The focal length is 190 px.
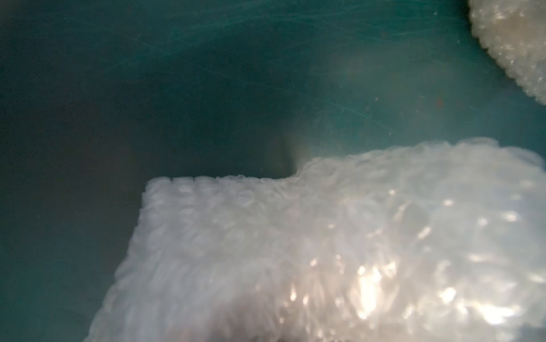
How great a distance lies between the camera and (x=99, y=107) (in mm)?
94

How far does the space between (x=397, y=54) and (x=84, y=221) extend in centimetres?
20.6

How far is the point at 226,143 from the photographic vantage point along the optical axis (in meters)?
0.11

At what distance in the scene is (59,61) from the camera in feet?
0.28

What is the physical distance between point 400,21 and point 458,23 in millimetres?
42

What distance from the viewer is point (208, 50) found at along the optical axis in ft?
0.32

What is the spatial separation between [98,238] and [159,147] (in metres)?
0.06

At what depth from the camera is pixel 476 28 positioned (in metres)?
0.12

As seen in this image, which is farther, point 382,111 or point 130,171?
point 382,111

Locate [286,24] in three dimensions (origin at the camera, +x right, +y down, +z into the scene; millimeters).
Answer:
(8, -74, 100)

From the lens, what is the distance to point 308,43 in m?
0.10

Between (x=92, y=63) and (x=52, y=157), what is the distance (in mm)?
49

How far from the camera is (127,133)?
10.0cm

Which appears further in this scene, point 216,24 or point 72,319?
point 72,319

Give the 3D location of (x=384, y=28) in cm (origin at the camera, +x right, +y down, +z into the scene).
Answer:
(6.7, -8.0, 11.1)

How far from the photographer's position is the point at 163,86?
3.81 inches

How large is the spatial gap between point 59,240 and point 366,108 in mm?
197

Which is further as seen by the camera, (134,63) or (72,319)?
(72,319)

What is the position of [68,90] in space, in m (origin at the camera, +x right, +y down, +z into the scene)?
(-0.095, -0.037, 0.089)

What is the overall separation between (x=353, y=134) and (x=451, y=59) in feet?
0.26

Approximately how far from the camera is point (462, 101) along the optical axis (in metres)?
0.14
